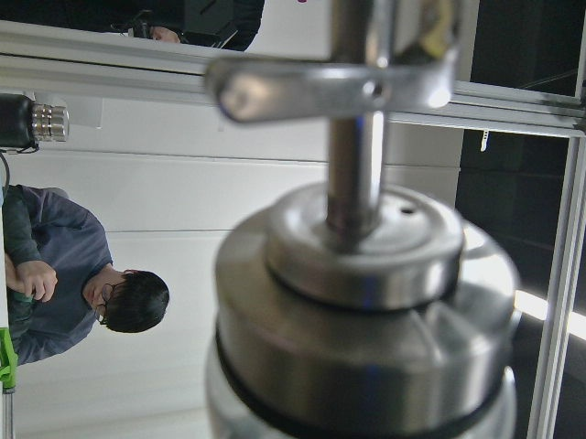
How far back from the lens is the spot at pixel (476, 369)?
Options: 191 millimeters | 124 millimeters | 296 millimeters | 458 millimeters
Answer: 124 millimeters
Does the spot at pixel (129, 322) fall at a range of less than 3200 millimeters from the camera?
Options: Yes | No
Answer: Yes
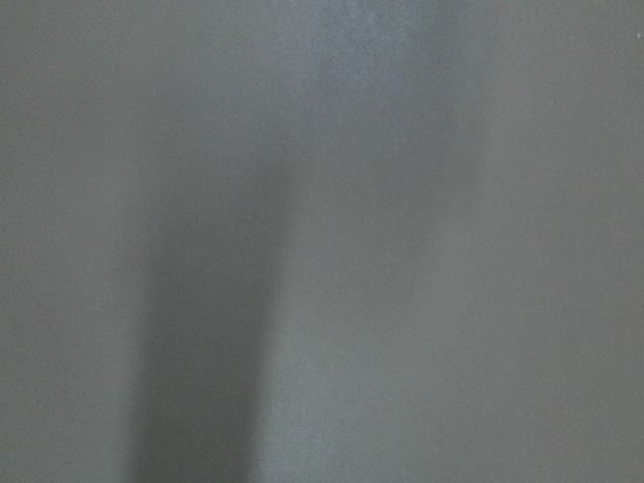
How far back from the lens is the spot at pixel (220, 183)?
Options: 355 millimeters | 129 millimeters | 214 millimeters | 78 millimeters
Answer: 355 millimeters
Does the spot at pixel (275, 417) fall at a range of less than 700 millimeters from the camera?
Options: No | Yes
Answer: Yes
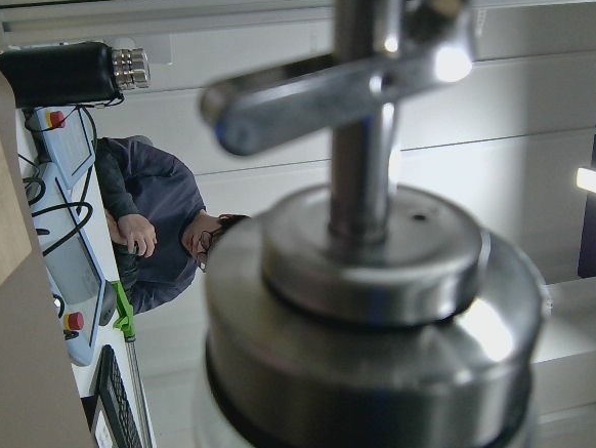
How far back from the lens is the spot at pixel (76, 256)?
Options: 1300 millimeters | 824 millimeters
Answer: 824 millimeters
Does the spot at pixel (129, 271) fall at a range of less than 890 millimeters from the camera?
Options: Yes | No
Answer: No
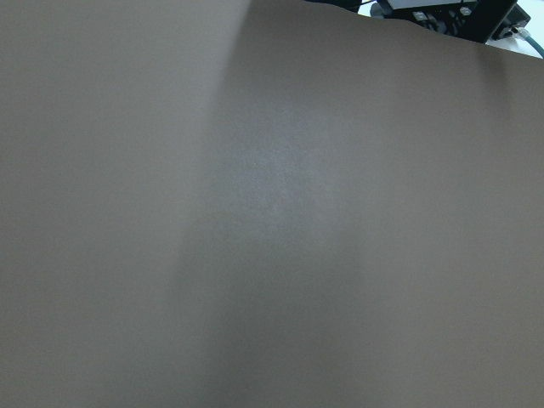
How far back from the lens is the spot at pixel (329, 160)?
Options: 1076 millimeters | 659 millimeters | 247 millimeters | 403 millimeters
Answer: 403 millimeters
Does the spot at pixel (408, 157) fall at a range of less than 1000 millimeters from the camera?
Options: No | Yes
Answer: Yes
